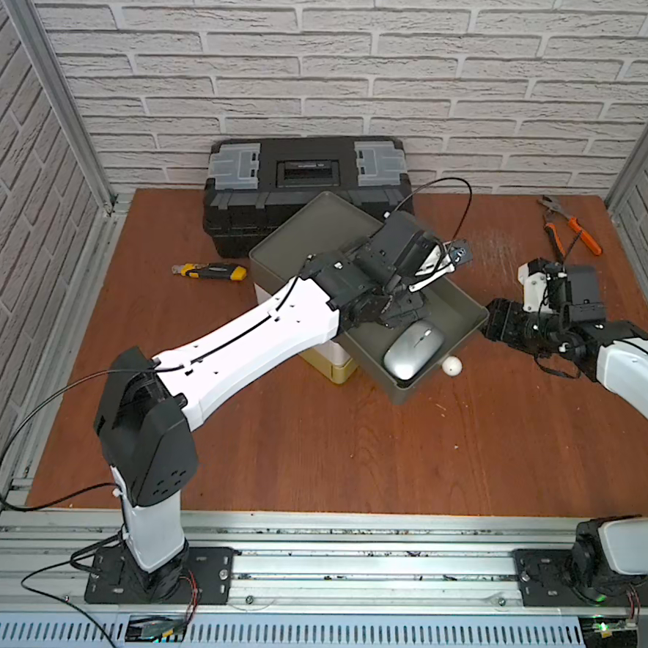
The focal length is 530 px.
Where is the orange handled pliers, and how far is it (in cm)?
(550, 212), 120.7 cm
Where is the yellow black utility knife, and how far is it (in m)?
(192, 270), 1.085 m
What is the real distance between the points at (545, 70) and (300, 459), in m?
0.842
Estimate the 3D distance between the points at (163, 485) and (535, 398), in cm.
68.7
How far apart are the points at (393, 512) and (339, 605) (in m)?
0.146
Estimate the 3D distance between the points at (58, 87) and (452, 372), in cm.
88.2
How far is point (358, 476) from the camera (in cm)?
85.2
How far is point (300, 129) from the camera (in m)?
1.126
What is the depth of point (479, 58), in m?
1.001
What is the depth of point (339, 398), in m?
0.935
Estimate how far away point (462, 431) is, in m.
0.896
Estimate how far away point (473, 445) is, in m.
0.880
